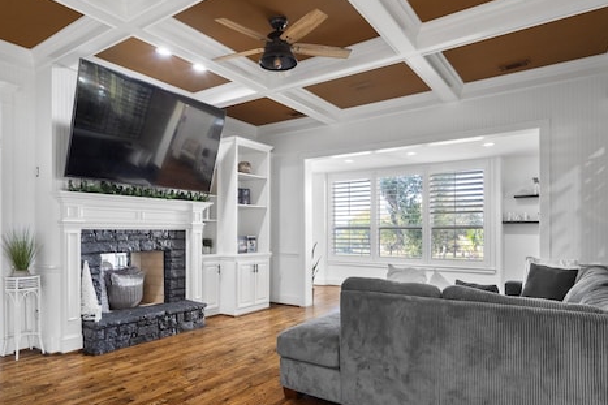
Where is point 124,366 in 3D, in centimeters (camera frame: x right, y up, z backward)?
(-153, -140, -341)

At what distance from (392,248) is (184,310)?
4.94 meters

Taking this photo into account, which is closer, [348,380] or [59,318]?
[348,380]

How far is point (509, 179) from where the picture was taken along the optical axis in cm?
752

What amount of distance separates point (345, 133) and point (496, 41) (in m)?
2.47

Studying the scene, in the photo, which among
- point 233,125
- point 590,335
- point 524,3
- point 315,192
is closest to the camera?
point 590,335

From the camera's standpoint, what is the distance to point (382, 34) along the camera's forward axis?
345 cm

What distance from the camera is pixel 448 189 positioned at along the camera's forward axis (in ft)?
26.0

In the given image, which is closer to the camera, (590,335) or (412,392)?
(590,335)

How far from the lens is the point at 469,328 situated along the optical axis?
2194 mm

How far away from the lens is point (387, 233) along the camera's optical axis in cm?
853

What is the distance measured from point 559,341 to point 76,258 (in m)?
3.84

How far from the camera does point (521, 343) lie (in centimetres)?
208

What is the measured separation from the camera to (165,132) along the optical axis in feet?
14.7

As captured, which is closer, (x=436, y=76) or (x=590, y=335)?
(x=590, y=335)

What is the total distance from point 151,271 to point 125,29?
2877 mm

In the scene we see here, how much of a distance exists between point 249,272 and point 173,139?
7.24 ft

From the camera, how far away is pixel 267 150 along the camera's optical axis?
632cm

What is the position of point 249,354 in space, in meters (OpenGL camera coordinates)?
(-0.51, -1.43, -3.83)

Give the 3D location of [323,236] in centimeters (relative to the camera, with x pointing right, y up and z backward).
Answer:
(41, -76, -929)

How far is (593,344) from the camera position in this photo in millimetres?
1939

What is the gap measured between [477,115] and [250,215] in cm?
342

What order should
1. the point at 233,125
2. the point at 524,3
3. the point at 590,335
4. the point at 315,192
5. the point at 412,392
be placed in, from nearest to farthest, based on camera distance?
the point at 590,335 → the point at 412,392 → the point at 524,3 → the point at 233,125 → the point at 315,192
